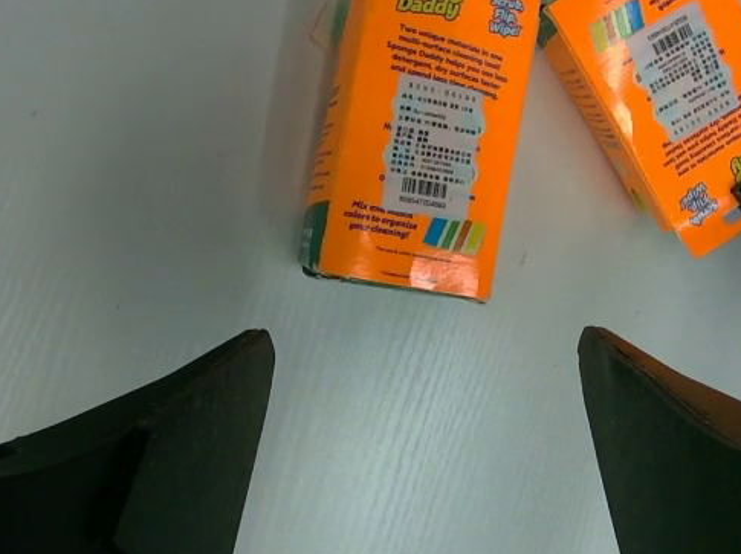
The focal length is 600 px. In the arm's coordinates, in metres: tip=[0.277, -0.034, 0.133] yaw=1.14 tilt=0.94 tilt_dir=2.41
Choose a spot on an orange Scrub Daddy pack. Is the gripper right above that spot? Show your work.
Orange Scrub Daddy pack: at (651, 45)
Spot straight below the gripper: (325, 316)
Offset right in the image ≈ 0.129 m
Offset up in the image ≈ 0.117 m
Image right, in the arm's axes = (cos(yaw), sin(yaw)) = (cos(1.14), sin(1.14)) = (0.418, 0.909)
Image up, in the arm's axes = (-sin(yaw), cos(yaw)) = (-0.909, 0.418)
Move = offset right × image right + offset up × image up = 0.129 × (0.418, 0.909) + 0.117 × (-0.909, 0.418) = (-0.052, 0.166) m
Target = tip + move = (0.277, -0.034) + (-0.052, 0.166) = (0.225, 0.132) m
Distance to move = √((-0.052)² + 0.166²) = 0.174 m
Lined up (within 0.02 m)? 0.174 ≥ 0.02, so no
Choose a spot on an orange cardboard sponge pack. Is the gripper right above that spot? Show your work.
Orange cardboard sponge pack: at (410, 179)
Spot straight below the gripper: (325, 316)
Offset right in the image ≈ 0.021 m
Offset up in the image ≈ 0.053 m
Image right, in the arm's axes = (cos(yaw), sin(yaw)) = (cos(1.14), sin(1.14)) = (0.418, 0.909)
Image up, in the arm's axes = (-sin(yaw), cos(yaw)) = (-0.909, 0.418)
Move = offset right × image right + offset up × image up = 0.021 × (0.418, 0.909) + 0.053 × (-0.909, 0.418) = (-0.039, 0.041) m
Target = tip + move = (0.277, -0.034) + (-0.039, 0.041) = (0.238, 0.007) m
Distance to move = √((-0.039)² + 0.041²) = 0.057 m
Lined up (within 0.02 m)? 0.057 ≥ 0.02, so no
